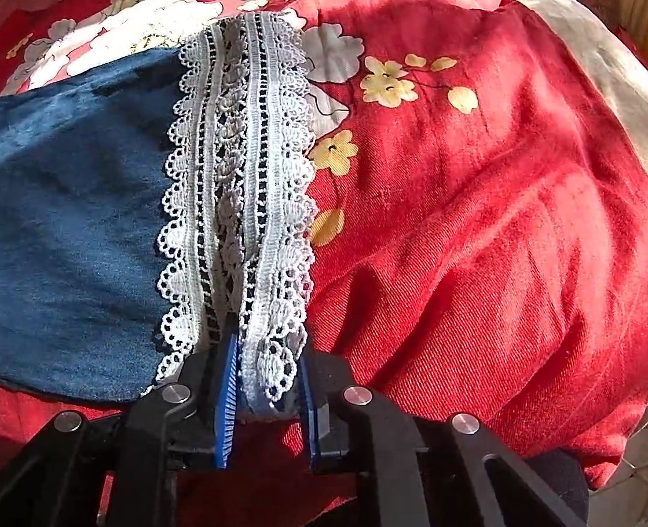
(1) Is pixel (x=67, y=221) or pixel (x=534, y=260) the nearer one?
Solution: pixel (x=534, y=260)
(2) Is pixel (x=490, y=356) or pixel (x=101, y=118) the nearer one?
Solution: pixel (x=490, y=356)
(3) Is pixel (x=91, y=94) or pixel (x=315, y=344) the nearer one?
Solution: pixel (x=315, y=344)
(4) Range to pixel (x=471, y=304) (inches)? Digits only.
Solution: 4.1
